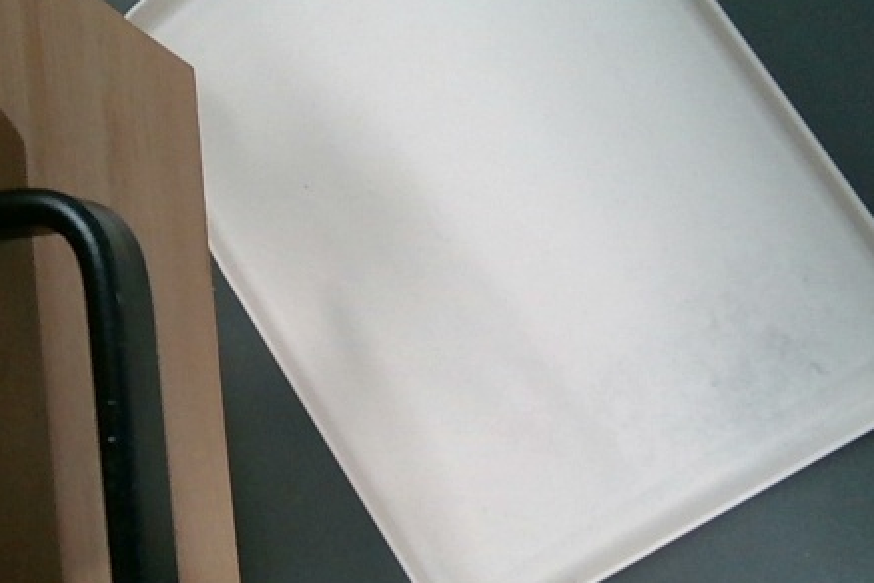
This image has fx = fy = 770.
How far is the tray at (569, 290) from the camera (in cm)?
37.1
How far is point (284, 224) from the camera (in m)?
0.406
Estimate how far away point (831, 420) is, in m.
0.346
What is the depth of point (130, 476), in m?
0.133
